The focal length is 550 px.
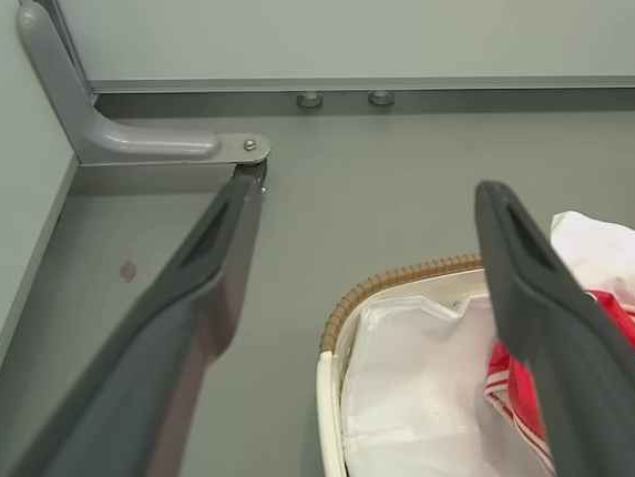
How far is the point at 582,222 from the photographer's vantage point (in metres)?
0.439

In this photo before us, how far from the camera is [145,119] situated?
74.6 cm

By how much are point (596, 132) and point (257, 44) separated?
1.592 ft

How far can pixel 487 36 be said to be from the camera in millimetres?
638

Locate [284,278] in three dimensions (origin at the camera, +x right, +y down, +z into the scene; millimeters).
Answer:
(-34, 42, 596)

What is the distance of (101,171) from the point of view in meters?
0.684

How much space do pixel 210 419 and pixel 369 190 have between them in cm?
31.5

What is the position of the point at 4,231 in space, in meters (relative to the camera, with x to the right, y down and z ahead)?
(-0.259, -0.007, 0.466)

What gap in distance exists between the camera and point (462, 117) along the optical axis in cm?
75.4

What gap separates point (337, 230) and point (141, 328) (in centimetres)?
55.9

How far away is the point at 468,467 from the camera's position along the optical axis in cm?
42.5

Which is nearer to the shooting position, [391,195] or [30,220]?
[30,220]

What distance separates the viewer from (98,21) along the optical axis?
1.986ft

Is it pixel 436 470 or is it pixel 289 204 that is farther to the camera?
pixel 289 204

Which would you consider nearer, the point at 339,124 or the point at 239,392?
the point at 239,392

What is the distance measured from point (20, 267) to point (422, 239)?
404 mm

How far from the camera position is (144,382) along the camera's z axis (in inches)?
2.78

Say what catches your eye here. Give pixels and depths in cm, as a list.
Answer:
- liner (417, 452): 42.8 cm
